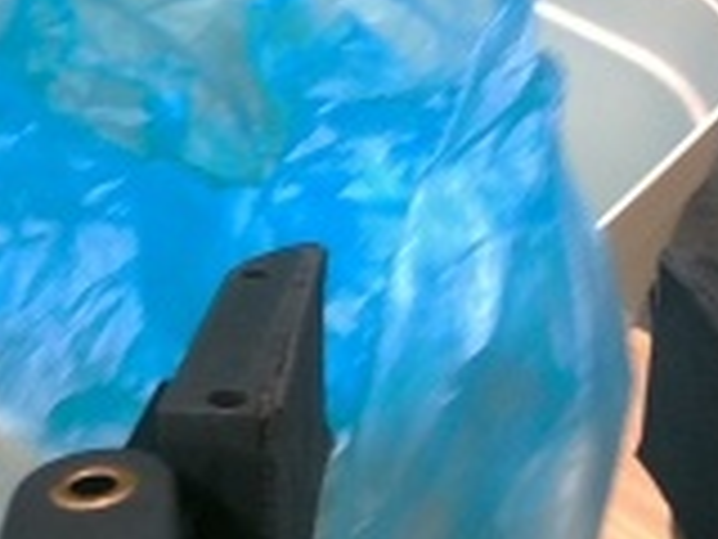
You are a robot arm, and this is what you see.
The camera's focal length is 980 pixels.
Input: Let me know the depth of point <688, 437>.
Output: About 9.1cm.
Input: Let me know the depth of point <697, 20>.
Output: About 20.8cm.
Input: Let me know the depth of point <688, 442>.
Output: About 9.1cm.
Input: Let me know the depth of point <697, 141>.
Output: About 17.6cm.
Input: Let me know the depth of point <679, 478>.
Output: About 9.3cm.
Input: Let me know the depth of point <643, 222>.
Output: About 17.7cm.
